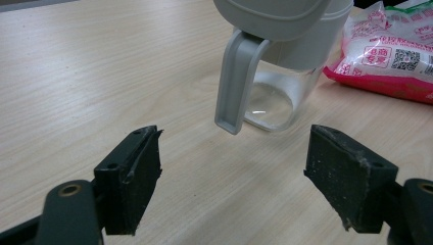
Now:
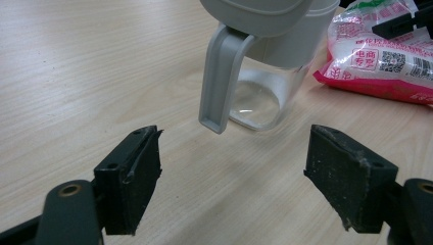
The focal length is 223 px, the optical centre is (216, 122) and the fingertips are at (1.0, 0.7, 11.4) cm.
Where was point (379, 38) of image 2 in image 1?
[393, 36]
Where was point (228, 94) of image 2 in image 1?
[243, 96]
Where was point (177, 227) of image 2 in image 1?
[195, 223]
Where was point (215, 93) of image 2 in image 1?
[232, 95]
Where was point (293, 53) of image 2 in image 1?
[307, 56]
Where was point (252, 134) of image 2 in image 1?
[266, 135]
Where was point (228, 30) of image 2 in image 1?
[243, 35]
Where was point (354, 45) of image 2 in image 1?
[368, 43]
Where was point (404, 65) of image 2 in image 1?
[418, 63]
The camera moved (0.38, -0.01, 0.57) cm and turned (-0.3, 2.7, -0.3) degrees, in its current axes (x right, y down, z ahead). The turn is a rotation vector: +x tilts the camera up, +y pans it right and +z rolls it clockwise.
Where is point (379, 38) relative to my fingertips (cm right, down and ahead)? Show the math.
In image 1: (393, 36)
Lens distortion: small
Without the rotation = (393, 36) rotated by (0.3, -2.7, 0.3) degrees = (377, 39)
Disparity in x = 377 - 379 = -2 px, too small to triangulate
Depth: about 24.7 cm
Right of the camera: about 18.3 cm
Down from the camera: about -9.5 cm
Offset = (right, down, depth) - fingertips = (18.3, -9.5, 24.7) - (1.0, 0.7, 11.4) = (17.3, -10.2, 13.3) cm
Is that point where the fingertips would close? no
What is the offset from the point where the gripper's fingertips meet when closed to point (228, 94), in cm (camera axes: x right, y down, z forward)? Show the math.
In image 1: (243, 96)
Lens distortion: small
Without the rotation = (243, 96) rotated by (0.3, -2.7, 0.3) degrees = (233, 95)
Disparity in x = 233 - 228 = 5 px, too small to triangulate
Depth: about 13.9 cm
Right of the camera = (x - centre x) * depth / focal length = (228 - 216) * 13.9 / 223 = 0.7 cm
Down from the camera = (y - centre y) * depth / focal length = (94 - 122) * 13.9 / 223 = -1.7 cm
Offset = (right, down, depth) - fingertips = (0.7, -1.7, 13.9) - (1.0, 0.7, 11.4) = (-0.3, -2.4, 2.5) cm
Is that point where the fingertips would close? no
